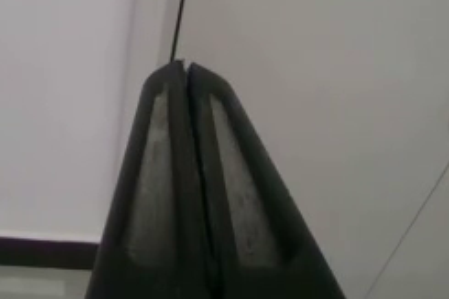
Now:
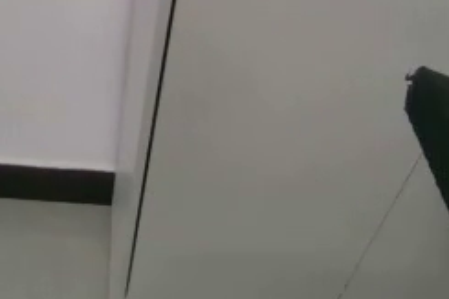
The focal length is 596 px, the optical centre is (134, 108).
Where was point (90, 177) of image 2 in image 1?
[83, 246]
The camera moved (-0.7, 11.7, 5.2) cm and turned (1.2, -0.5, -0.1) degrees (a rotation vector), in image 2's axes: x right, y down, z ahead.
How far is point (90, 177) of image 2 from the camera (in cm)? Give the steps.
In image 1: (83, 246)
Lens distortion: small
Corrected for the turn = (83, 246) rotated by (-1.2, 0.5, 0.1) degrees = (88, 259)
Disparity in y = 259 − 177 = 82 px
Pixels from centre = 259 − 108 = 151 px
Depth = (focal length × move down − pixels from centre × move ahead) ÷ disparity = (596 × 11.7 − 151 × 5.2) ÷ 82 = (6973.2 − 785.2) ÷ 82 = 6188 ÷ 82 = 75.5 cm
